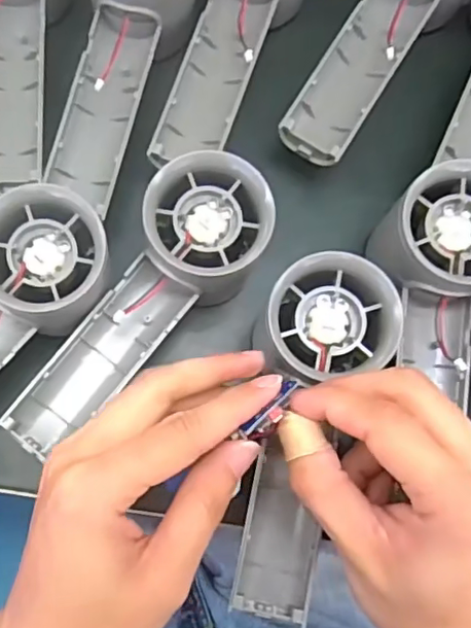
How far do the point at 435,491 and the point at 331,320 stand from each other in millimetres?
94

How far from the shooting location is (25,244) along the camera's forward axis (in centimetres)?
26.5

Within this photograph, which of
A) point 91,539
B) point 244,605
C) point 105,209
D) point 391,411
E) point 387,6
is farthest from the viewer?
point 387,6

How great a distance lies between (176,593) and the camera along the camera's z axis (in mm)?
207

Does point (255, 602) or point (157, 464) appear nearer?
point (157, 464)

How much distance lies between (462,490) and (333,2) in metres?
0.297

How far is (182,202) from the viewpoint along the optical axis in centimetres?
27.5

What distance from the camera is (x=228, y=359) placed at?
246mm

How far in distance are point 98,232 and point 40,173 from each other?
0.055m

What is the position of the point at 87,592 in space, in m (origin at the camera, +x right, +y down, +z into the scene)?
(-0.052, 0.098, 0.196)

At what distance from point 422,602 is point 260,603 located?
0.074 meters

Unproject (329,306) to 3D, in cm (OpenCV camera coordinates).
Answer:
(4.2, -0.3, 27.6)

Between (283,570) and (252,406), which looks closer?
(252,406)

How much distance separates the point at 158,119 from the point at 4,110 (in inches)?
3.15

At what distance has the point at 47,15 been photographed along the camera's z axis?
31.6cm

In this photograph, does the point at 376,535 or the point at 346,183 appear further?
the point at 346,183

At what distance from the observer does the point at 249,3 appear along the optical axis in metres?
0.327

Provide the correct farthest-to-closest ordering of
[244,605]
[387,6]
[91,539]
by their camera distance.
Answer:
[387,6]
[244,605]
[91,539]

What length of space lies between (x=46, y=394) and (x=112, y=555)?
9.8 centimetres

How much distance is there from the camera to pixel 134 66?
0.316 meters

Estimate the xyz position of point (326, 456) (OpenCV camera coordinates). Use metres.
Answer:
(0.034, 0.055, 0.227)

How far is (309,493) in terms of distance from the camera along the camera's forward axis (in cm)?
22.4

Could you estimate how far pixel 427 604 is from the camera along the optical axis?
20.9cm
